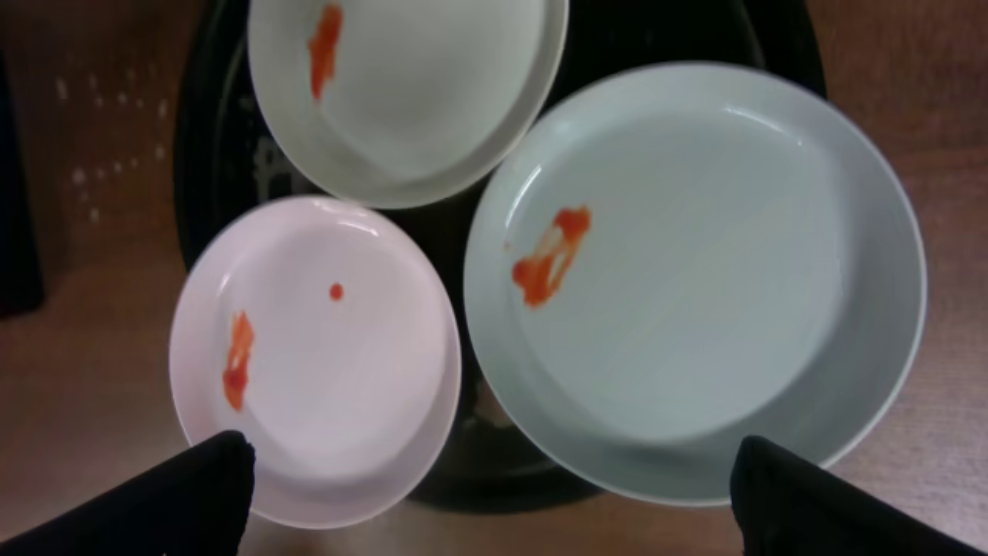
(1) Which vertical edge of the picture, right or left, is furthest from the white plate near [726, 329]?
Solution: left
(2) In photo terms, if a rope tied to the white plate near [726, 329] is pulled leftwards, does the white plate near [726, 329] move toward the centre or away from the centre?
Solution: toward the centre
